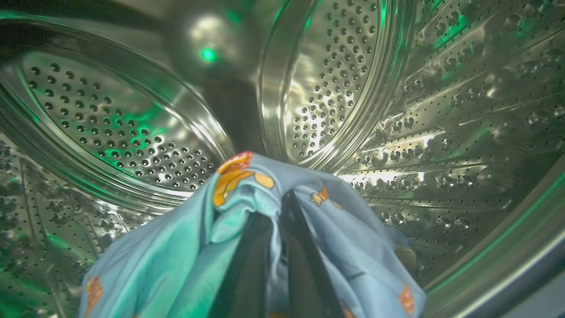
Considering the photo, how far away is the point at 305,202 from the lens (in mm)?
92

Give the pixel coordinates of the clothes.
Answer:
(177,256)

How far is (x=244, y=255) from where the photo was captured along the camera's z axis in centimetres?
6.7

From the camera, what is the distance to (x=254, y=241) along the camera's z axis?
7.1 centimetres

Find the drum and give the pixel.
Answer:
[397, 132]
